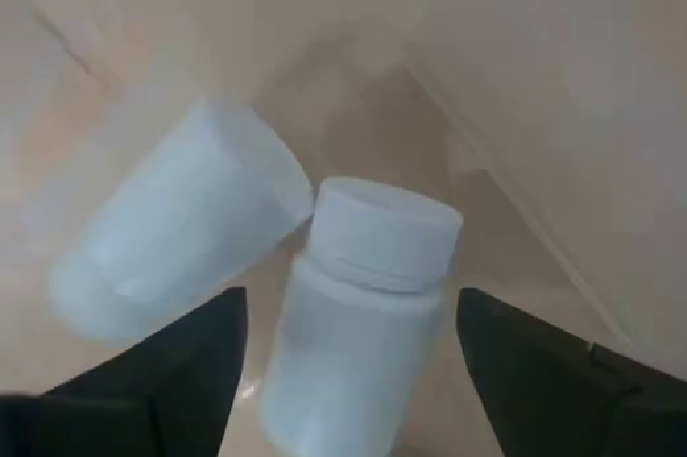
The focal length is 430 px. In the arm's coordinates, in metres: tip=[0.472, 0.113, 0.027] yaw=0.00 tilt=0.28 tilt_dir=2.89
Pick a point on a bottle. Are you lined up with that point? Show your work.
Bottle: pixel (356, 329)
Going straight down, the gripper lands at: (359, 306)
Error right in the picture ≈ 0.001 m
Error up in the picture ≈ -0.002 m
Picture right, in the arm's axes = (cos(yaw), sin(yaw)) = (cos(0.00), sin(0.00)) = (1.000, 0.000)
Picture up, in the arm's axes = (-sin(yaw), cos(yaw)) = (0.000, 1.000)
Move = error right * picture right + error up * picture up = 0.001 * (1.000, 0.000) + (-0.002) * (0.000, 1.000) = (0.001, -0.002) m
Goal = tip + move = (0.472, 0.113) + (0.001, -0.002) = (0.473, 0.111) m
Distance to move = sqrt(0.001^2 + (-0.002)^2) = 0.002 m
Lined up (within 0.02 m)? 0.002 < 0.02, so yes
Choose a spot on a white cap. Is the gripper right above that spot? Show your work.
White cap: pixel (385, 231)
Going straight down, the gripper lands at: (359, 306)
Error right in the picture ≈ 0.006 m
Error up in the picture ≈ 0.021 m
Picture right, in the arm's axes = (cos(yaw), sin(yaw)) = (cos(0.00), sin(0.00)) = (1.000, 0.000)
Picture up, in the arm's axes = (-sin(yaw), cos(yaw)) = (0.000, 1.000)
Move = error right * picture right + error up * picture up = 0.006 * (1.000, 0.000) + 0.021 * (0.000, 1.000) = (0.006, 0.021) m
Goal = tip + move = (0.472, 0.113) + (0.006, 0.021) = (0.478, 0.134) m
Distance to move = sqrt(0.006^2 + 0.021^2) = 0.022 m
Lined up (within 0.02 m)? 0.022 >= 0.02, so no
